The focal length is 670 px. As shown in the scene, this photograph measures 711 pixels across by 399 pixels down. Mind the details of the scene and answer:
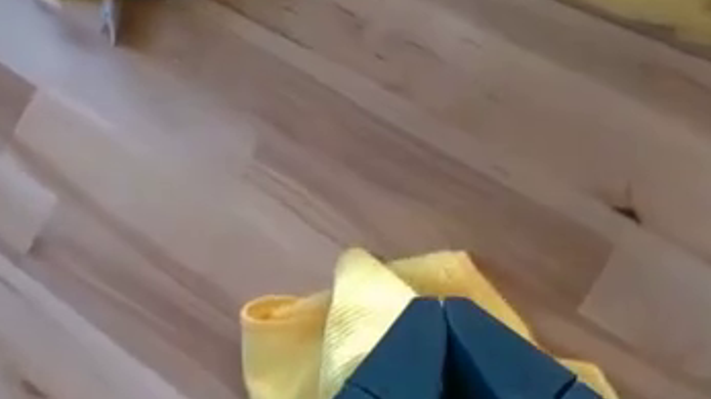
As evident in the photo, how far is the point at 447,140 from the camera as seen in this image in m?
0.305

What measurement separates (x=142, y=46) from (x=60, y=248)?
0.382 feet

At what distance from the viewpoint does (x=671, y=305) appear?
266 millimetres

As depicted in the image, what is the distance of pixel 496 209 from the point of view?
293 mm

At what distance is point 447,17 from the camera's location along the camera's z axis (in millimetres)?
313

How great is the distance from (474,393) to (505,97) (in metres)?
0.238

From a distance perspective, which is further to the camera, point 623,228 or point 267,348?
point 267,348

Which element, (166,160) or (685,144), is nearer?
(685,144)

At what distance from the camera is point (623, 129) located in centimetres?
28.2

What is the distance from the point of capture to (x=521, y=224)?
0.949ft

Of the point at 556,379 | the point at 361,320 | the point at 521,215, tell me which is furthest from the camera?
the point at 521,215

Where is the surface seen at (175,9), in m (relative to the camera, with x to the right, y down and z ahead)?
(-0.095, -0.101, 0.359)

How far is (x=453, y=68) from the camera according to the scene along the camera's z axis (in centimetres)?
30.9

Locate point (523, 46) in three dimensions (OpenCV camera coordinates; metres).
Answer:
(0.077, -0.070, 0.301)

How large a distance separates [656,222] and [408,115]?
119mm

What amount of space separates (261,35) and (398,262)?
0.139m

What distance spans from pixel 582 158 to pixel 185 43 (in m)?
0.210

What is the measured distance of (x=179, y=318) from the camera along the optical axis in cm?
33.1

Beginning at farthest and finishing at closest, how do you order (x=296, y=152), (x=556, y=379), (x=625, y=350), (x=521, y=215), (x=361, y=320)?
(x=296, y=152), (x=521, y=215), (x=625, y=350), (x=361, y=320), (x=556, y=379)

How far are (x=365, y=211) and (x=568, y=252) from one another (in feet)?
0.305

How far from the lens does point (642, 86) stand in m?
0.282

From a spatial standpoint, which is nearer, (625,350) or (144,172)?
(625,350)

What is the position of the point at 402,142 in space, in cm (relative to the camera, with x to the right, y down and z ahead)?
(2.2, -2.7, 31.1)
